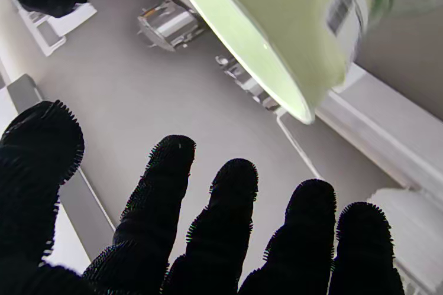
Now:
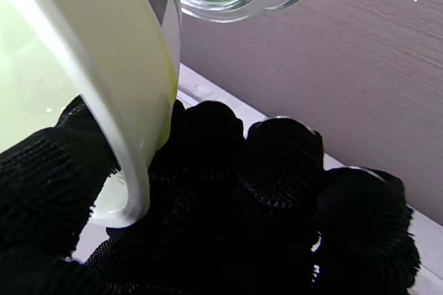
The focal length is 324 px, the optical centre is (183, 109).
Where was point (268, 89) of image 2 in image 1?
[368, 47]
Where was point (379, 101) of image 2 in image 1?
out of view
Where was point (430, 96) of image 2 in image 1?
out of view
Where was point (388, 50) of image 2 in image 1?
out of view
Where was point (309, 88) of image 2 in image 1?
[412, 49]
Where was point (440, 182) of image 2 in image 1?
out of view
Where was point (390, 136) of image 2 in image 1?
out of view
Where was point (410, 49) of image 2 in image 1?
out of view
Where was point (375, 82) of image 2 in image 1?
out of view
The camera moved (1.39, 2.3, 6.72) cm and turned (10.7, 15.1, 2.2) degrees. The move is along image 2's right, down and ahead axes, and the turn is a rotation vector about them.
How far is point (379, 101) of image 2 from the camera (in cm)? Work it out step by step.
Same point in image 1: out of view, so can't triangulate
Depth ≈ 30.1 cm
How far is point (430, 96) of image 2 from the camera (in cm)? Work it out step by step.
Same point in image 1: out of view, so can't triangulate
Depth ≈ 25.5 cm
